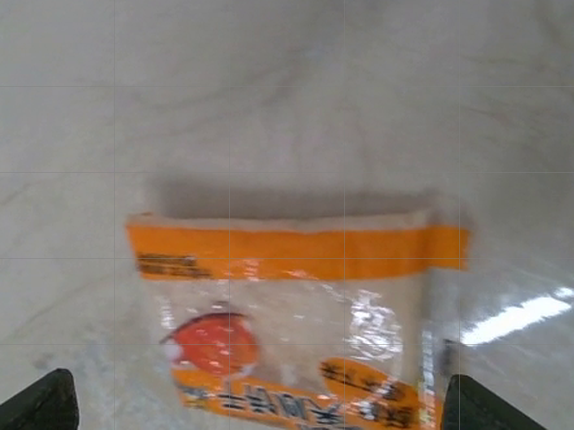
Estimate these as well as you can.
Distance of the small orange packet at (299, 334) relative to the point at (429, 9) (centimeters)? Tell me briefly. Around 8.8 centimetres.
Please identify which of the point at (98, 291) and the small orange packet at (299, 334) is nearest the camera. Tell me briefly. Should be the small orange packet at (299, 334).
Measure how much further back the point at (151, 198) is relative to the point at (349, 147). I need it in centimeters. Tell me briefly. 3.3 centimetres behind.
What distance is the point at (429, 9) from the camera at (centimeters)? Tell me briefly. Looks like 11.9 centimetres.
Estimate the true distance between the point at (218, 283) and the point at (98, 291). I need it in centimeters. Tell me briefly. About 7.5 centimetres.
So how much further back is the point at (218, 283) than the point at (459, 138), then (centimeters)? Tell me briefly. It's 2.1 centimetres deeper.
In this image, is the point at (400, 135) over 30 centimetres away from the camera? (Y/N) N
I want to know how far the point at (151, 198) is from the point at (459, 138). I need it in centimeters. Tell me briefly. About 9.8 centimetres apart.
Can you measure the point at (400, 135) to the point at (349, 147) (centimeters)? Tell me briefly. Somewhere around 1.4 centimetres.
